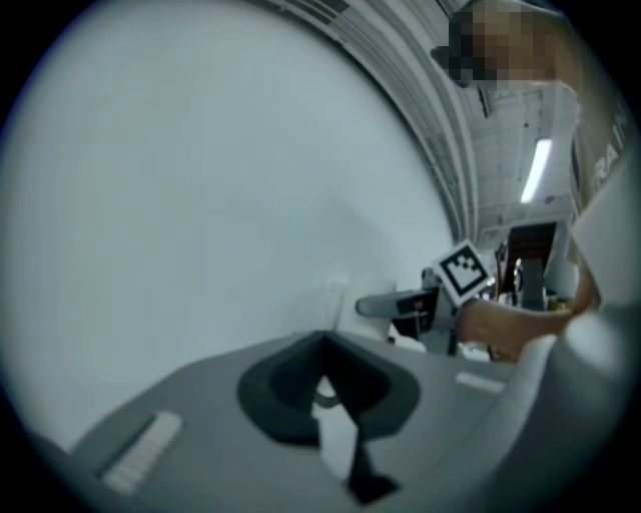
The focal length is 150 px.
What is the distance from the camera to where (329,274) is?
0.283 m

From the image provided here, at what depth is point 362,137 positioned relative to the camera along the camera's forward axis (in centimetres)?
42.6

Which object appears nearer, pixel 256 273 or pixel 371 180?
pixel 256 273

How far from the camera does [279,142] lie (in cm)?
23.0

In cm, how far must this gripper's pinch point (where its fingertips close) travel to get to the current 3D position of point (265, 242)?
15.1

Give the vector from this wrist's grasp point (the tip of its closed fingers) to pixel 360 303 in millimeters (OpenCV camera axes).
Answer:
(45, 12, 93)

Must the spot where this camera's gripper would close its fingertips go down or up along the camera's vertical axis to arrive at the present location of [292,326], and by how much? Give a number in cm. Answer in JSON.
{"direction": "down", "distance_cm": 5.8}

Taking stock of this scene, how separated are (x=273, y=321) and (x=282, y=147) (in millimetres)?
293

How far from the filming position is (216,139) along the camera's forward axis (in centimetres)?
16.2

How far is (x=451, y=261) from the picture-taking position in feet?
0.515

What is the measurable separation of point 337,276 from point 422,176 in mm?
1213

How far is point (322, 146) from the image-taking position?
0.298 metres

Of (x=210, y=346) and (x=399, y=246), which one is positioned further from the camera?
(x=399, y=246)

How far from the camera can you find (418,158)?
101.1cm

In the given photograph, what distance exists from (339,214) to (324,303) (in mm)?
182

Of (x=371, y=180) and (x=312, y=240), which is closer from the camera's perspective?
(x=312, y=240)

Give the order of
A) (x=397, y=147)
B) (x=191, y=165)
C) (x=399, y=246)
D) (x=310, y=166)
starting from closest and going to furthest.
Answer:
(x=191, y=165) < (x=310, y=166) < (x=399, y=246) < (x=397, y=147)

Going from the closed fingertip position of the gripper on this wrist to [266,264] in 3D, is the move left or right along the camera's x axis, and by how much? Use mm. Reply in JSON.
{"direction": "left", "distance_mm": 86}

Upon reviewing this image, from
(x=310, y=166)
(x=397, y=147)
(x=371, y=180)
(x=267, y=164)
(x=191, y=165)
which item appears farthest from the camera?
(x=397, y=147)

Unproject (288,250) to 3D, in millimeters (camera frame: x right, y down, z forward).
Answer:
(-51, -9, 233)

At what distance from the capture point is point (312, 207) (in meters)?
0.269

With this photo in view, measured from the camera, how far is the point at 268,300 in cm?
20.6

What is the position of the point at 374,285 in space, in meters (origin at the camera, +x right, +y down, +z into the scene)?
(0.081, 0.044, 0.225)

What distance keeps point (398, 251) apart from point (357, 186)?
0.901ft

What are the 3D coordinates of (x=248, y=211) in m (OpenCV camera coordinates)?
(-0.102, -0.063, 0.195)

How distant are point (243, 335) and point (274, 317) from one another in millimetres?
51

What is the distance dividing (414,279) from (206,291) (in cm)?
70.5
